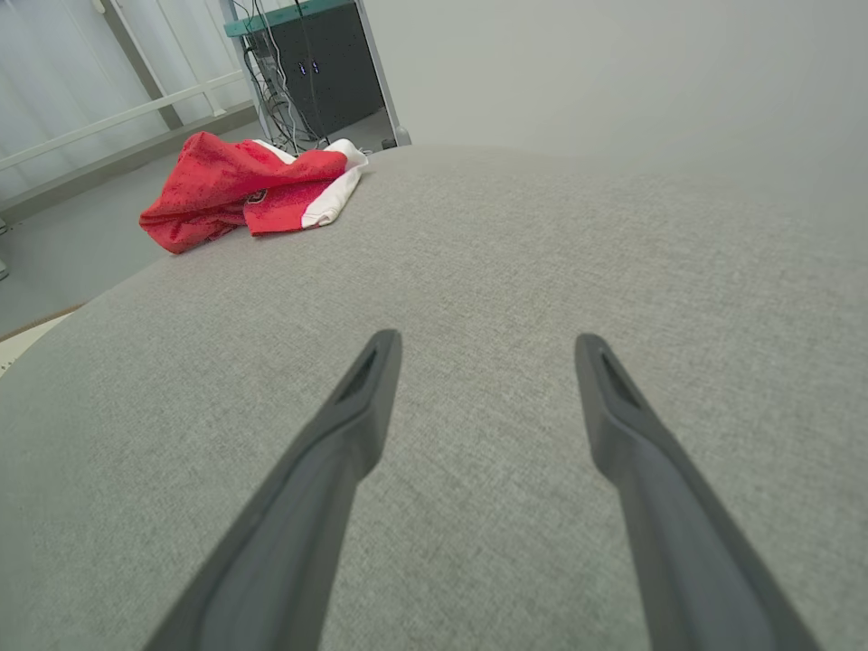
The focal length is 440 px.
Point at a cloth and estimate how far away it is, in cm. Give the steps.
Pixel: (239, 183)
Endpoints: (158, 199), (365, 159)
Size in the image = √((365 − 158)² + (199 − 159)²) = 211 px
Actual size ≈ 18.6 cm
Distance = focal length × actual size ÷ size in the image = 440 × 18.6 ÷ 211 = 38.8 cm
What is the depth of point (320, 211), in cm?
37.2
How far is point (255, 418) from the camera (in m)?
0.207
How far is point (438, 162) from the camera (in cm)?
45.8
